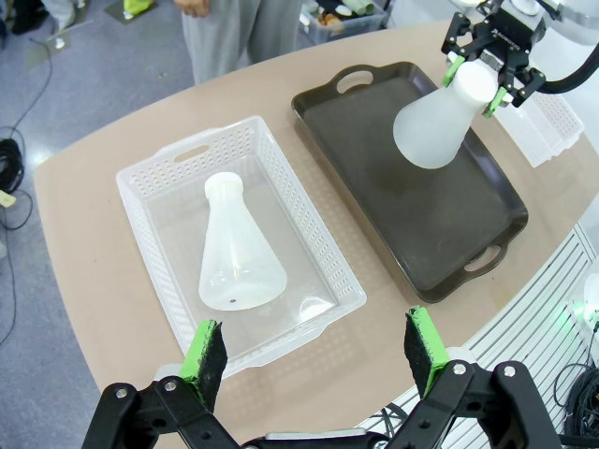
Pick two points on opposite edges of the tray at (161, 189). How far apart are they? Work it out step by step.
Physical size ≈ 21.1 cm
Edge pixels: (156, 287), (312, 204)
Size in pixels = √((312 - 156)² + (287 - 204)²) = 177 px
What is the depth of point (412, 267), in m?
0.479
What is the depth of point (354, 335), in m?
0.442
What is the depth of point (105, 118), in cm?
148.6
